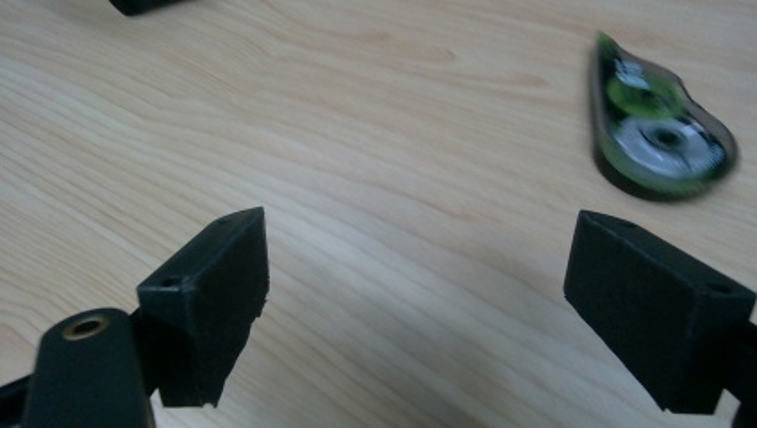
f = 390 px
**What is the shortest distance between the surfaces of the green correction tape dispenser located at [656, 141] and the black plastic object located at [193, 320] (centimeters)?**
roughly 13.4 cm

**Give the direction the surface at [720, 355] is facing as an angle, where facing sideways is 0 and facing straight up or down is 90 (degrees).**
roughly 41°

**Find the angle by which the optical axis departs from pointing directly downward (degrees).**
roughly 33°

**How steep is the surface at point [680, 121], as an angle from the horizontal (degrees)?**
roughly 2°

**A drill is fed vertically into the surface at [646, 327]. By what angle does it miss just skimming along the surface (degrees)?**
roughly 8°

